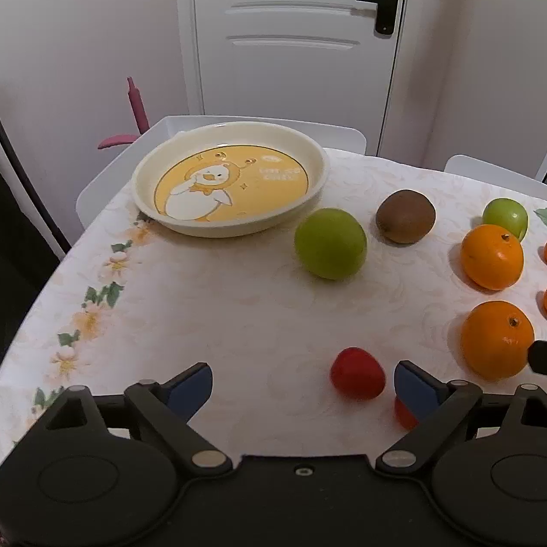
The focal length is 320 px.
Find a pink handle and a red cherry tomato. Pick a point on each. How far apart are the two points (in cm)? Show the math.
Pink handle: pixel (136, 107), depth ≈ 43.5 cm
Red cherry tomato: pixel (357, 374), depth ≈ 18.5 cm
Gap across the image ≈ 49.1 cm
Depth gap = 43.5 − 18.5 = 25.0 cm
Total distance = √(gap across the image² + depth gap²) = √(49.1² + 25.0²) = 55.1 cm
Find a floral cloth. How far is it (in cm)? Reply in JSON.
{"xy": [222, 322], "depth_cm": 22.7}
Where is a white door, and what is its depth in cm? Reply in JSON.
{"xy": [292, 59], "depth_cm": 95.6}
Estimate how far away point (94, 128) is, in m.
0.691
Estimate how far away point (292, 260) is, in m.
0.265
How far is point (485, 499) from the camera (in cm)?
4.3
